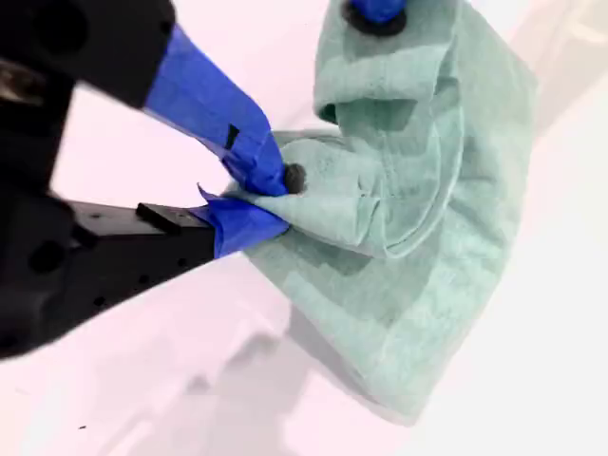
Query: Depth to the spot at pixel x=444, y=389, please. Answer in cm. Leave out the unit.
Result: 17.7
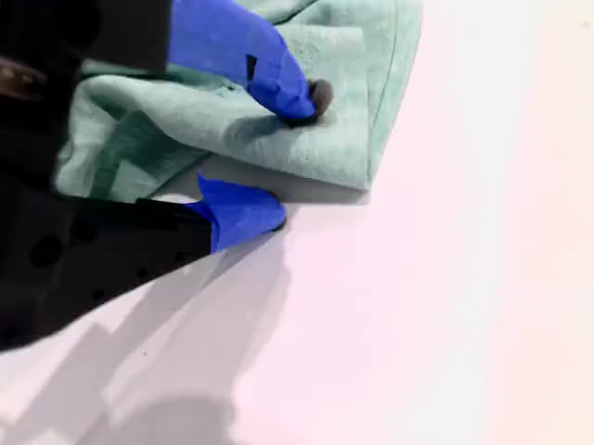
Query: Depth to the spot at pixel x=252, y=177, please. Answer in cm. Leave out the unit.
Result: 16.5
